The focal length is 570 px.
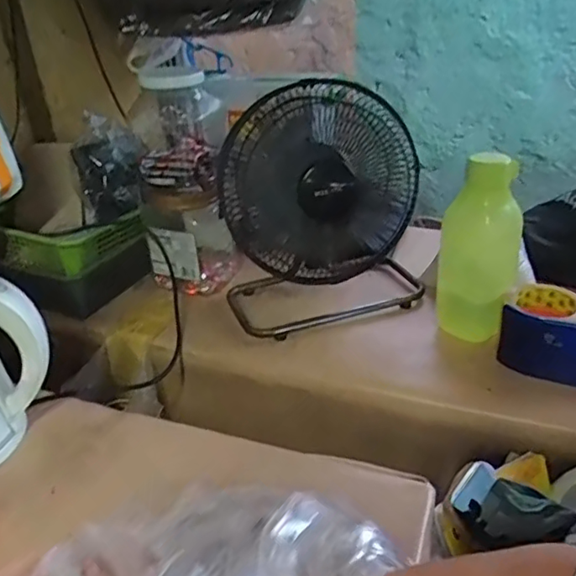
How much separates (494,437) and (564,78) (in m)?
1.871

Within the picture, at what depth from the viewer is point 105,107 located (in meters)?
1.092

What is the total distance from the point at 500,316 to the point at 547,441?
0.164 m

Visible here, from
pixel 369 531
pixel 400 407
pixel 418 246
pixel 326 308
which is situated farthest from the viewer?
pixel 418 246

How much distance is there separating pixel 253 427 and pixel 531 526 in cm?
43.2

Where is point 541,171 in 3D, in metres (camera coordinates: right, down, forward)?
(1.052, -0.481, 2.372)

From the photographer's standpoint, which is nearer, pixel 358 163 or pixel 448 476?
pixel 448 476

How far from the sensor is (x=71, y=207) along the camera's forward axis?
3.084 feet

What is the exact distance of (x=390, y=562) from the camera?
0.417m

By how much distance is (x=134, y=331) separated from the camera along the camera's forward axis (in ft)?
2.727

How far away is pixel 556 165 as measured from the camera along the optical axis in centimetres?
234.8

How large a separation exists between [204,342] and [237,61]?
6.844 feet

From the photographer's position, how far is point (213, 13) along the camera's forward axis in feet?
3.409

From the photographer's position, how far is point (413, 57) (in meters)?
2.375

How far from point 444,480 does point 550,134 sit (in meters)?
1.957

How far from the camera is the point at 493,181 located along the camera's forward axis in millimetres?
674

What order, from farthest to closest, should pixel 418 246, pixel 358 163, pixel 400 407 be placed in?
pixel 418 246
pixel 358 163
pixel 400 407

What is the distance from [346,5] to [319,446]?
198.8 cm

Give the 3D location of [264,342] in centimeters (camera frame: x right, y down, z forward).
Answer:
(-3.2, 7.6, 79.9)

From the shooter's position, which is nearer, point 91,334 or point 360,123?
point 360,123

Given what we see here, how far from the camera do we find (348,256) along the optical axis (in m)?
0.966

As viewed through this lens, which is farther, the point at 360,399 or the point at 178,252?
the point at 178,252

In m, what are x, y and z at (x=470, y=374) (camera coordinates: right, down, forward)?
(0.233, 0.111, 0.730)
